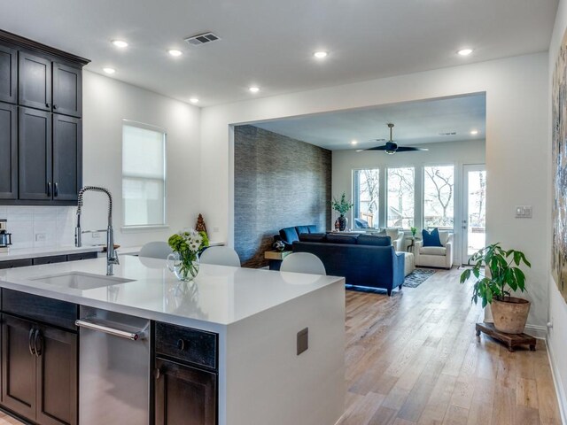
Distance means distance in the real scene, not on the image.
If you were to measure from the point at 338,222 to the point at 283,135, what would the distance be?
2.59 meters

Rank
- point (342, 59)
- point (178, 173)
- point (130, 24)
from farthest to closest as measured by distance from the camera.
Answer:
point (178, 173), point (342, 59), point (130, 24)

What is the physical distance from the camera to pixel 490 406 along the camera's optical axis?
2.55 m

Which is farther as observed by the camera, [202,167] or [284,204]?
[284,204]

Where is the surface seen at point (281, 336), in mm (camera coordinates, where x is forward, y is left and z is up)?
(1739, 10, -558)

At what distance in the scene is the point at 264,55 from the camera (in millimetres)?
4141

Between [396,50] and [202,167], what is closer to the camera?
[396,50]

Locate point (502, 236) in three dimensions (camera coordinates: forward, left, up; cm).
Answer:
(410, -232, -26)

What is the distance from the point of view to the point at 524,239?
399cm

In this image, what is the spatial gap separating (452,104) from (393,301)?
3.07 meters

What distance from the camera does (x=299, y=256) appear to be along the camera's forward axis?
8.97ft

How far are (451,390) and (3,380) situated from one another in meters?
2.94

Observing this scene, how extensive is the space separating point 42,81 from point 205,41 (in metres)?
1.77

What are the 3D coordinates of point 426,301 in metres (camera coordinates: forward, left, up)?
(5.41, -2.00, -1.24)

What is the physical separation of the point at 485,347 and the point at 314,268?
83.8 inches

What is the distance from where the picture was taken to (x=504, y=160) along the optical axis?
13.4ft

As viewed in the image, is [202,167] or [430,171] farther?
[430,171]

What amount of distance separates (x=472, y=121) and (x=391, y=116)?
1624mm

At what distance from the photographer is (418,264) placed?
28.1 ft

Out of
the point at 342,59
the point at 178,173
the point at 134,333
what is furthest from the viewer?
the point at 178,173

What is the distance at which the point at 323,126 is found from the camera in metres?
7.39

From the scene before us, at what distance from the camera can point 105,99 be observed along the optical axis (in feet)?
15.8

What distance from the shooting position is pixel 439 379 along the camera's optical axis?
9.68ft
